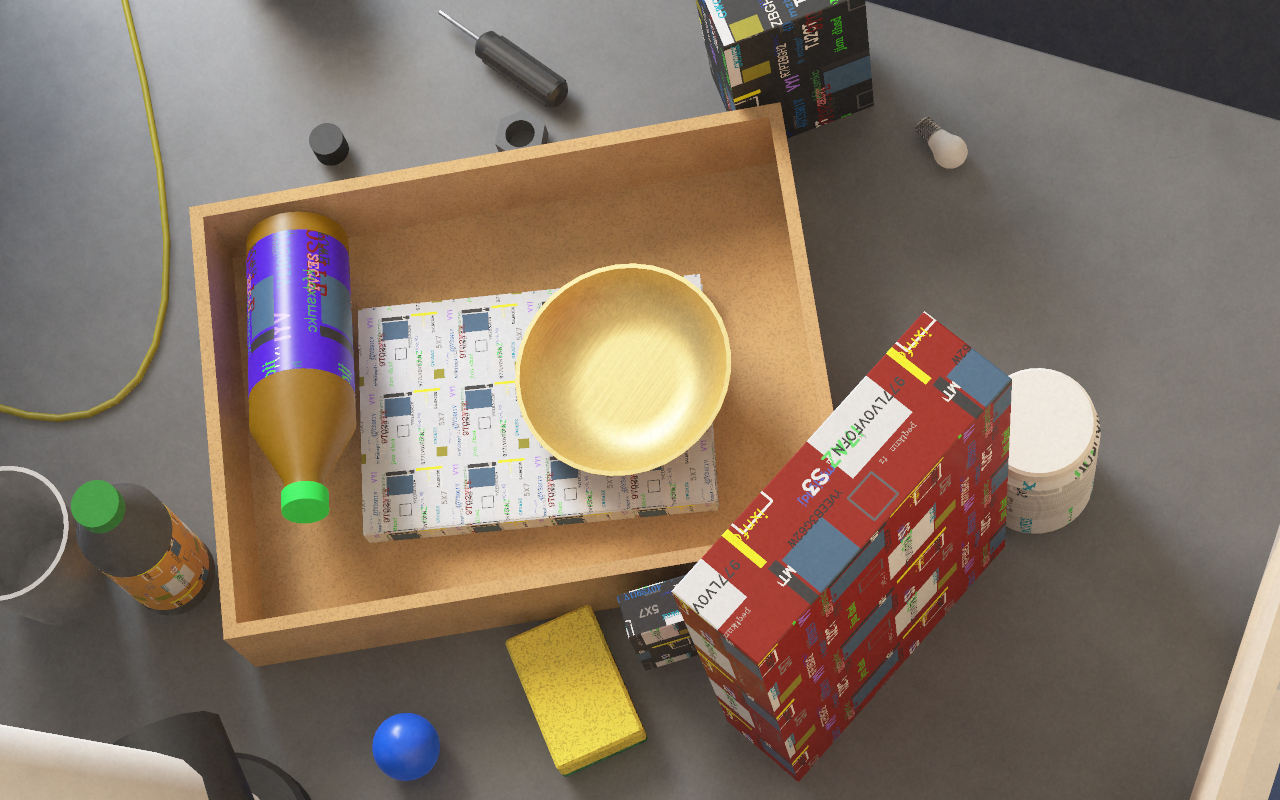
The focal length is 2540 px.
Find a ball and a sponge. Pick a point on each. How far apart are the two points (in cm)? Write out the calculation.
Ball: at (406, 746), depth ≈ 158.8 cm
Sponge: at (576, 691), depth ≈ 160.2 cm
Gap in the image plane ≈ 11.1 cm
Depth gap = 160.2 − 158.8 = 1.4 cm
Total distance = √(gap in the image plane² + depth gap²) = √(11.1² + 1.4²) = 11.2 cm
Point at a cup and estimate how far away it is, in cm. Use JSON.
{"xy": [37, 548], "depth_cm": 170.4}
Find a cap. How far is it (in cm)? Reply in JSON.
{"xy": [328, 144], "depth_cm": 176.0}
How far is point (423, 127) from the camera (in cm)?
177.7
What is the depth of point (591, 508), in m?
1.646
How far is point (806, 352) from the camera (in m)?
1.683
